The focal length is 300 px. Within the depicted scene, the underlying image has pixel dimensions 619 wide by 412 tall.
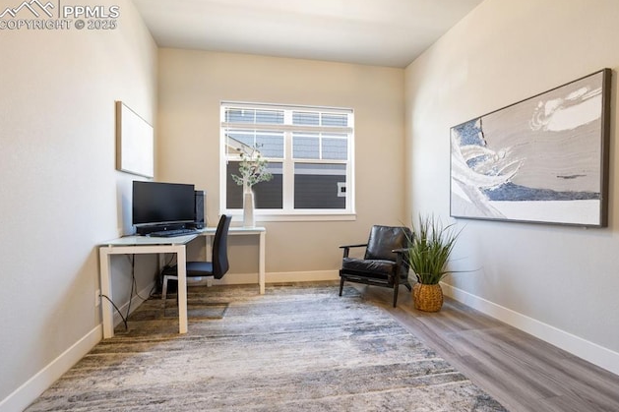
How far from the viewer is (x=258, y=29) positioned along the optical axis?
11.0ft

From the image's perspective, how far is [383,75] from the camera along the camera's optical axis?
432 cm

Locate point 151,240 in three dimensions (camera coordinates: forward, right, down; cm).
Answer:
(249, -131, 28)

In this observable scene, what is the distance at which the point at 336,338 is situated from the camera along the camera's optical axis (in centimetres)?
238

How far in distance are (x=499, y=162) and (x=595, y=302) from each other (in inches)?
49.4

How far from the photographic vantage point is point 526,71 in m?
2.45

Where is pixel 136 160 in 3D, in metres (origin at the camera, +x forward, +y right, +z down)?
(3.00, -1.73, -0.45)

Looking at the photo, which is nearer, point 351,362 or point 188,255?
point 351,362

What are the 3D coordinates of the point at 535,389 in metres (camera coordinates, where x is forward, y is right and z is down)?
(1.72, 1.30, 1.06)

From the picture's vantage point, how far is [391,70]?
435 cm

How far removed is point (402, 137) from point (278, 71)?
6.59 feet

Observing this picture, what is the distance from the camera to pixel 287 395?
1.69 m

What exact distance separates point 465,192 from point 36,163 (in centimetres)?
344

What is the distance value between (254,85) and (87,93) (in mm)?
2171

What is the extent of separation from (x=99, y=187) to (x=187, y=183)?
5.07 feet

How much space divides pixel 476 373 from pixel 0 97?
301 cm

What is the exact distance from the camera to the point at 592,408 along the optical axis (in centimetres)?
157

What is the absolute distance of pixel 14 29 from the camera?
60.3 inches

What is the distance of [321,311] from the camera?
298cm

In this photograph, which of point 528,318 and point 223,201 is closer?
point 528,318

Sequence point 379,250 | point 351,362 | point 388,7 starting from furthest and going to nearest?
point 379,250 > point 388,7 > point 351,362

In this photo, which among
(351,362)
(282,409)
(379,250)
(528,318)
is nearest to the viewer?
(282,409)
